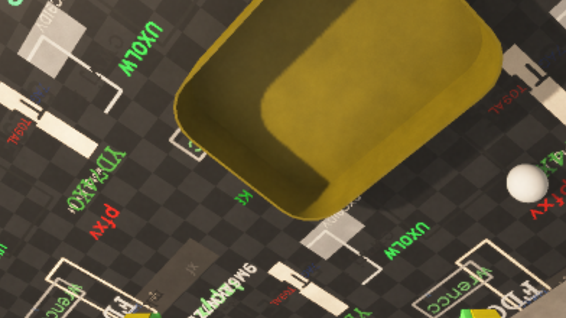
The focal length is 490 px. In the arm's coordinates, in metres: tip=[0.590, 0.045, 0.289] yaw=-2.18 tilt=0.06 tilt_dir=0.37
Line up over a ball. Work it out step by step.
Ball: pixel (527, 182)
Where the gripper would land: (326, 18)
Offset right in the picture ≈ 0.159 m
Offset up in the picture ≈ -0.125 m
Picture right, in the arm's axes = (cos(yaw), sin(yaw)) = (cos(-2.18), sin(-2.18)) = (-0.572, -0.820)
Picture up, in the arm's axes = (-sin(yaw), cos(yaw)) = (0.820, -0.572)
Move = offset right × picture right + offset up × picture up = 0.159 × (-0.572, -0.820) + (-0.125) × (0.820, -0.572) = (-0.193, -0.059) m
New position = tip + move = (0.590, 0.045) + (-0.193, -0.059) = (0.397, -0.014) m
Length of the move = √((-0.193)² + (-0.059)²) = 0.202 m
Lined up before the move (within 0.02 m)? 0.202 ≥ 0.02, so no
